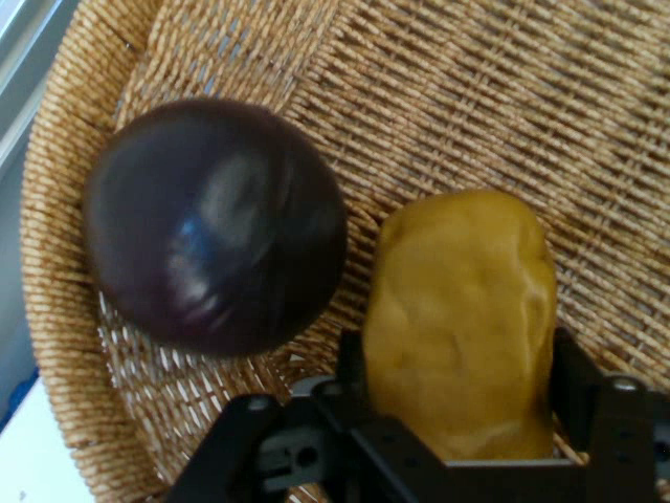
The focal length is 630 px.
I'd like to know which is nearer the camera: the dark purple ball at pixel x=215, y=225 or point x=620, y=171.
It's the dark purple ball at pixel x=215, y=225.
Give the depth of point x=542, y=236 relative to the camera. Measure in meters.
About 0.175 meters.
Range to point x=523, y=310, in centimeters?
The depth is 16.2 centimeters.
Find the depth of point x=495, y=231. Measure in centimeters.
Somewhere near 16.9 centimeters.
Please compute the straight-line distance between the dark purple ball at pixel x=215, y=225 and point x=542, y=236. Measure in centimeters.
My estimate is 8.9 centimeters.
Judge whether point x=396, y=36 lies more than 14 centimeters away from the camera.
yes
